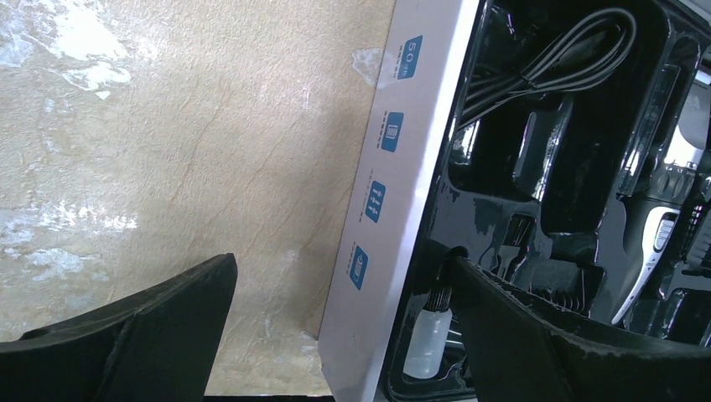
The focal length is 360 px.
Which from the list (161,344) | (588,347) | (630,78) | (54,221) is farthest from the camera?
(630,78)

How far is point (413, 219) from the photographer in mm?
120

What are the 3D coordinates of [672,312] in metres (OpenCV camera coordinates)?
(0.195, 0.068, 0.223)

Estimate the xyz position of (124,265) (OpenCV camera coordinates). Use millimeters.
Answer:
(-100, 26, 151)

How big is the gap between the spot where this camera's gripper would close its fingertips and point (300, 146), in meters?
0.057

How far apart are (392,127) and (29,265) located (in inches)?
5.97

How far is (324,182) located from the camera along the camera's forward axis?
174 mm

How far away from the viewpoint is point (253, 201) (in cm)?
16.4

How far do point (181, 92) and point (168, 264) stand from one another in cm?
7.4

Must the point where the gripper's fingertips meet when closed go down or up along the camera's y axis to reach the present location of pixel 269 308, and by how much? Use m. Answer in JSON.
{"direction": "down", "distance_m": 0.028}

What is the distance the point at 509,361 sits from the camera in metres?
0.090

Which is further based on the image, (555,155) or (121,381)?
(555,155)

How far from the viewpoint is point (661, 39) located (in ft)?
0.518

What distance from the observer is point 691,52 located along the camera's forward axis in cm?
16.9

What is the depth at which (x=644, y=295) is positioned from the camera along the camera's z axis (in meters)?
0.207

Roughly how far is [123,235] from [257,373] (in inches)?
3.79

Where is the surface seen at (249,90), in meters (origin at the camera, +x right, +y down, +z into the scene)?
(-0.047, -0.048, 0.151)

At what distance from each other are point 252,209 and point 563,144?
14.7 centimetres

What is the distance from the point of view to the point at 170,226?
6.05 inches

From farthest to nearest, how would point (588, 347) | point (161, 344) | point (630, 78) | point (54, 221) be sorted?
point (630, 78) > point (54, 221) > point (161, 344) > point (588, 347)

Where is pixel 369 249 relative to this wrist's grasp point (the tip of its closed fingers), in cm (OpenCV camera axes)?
(1.1, -0.6, -0.5)

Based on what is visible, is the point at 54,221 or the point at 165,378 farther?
the point at 54,221

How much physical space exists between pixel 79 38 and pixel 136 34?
18 millimetres

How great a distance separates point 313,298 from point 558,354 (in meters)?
0.136

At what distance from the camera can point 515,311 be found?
8.8cm

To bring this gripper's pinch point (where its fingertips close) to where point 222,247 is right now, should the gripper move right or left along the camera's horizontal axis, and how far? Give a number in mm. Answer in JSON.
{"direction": "left", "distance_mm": 55}

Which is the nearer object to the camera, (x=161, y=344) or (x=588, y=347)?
(x=588, y=347)
